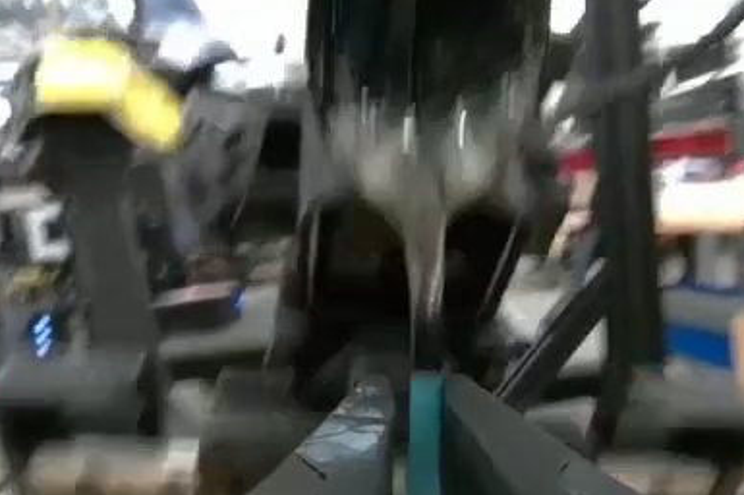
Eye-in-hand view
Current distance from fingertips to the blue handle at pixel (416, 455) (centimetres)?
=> about 1.1 centimetres
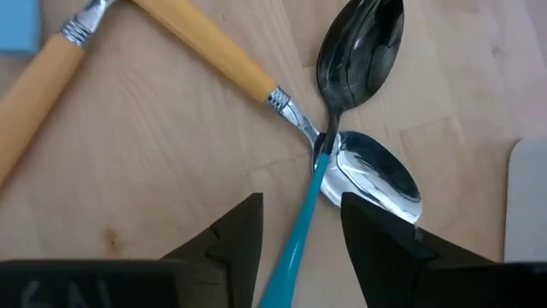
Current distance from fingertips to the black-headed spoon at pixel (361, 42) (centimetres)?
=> about 8.7 centimetres
